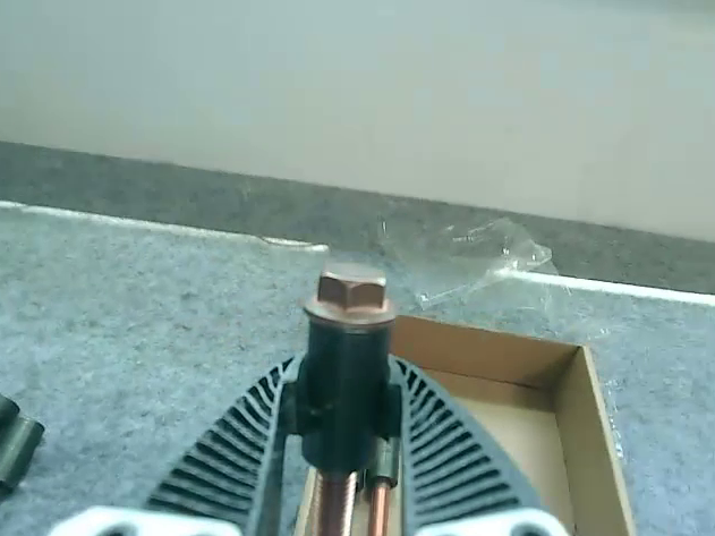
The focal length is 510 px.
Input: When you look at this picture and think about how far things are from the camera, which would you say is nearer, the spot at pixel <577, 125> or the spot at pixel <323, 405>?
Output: the spot at pixel <323, 405>
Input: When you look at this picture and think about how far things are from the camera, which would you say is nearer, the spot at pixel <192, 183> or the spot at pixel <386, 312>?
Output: the spot at pixel <386, 312>
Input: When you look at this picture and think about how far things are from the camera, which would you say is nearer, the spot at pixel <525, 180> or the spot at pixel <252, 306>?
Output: the spot at pixel <252, 306>
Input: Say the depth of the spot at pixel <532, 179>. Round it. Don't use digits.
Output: forty-nine centimetres
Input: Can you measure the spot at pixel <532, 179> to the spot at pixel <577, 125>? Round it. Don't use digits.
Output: six centimetres
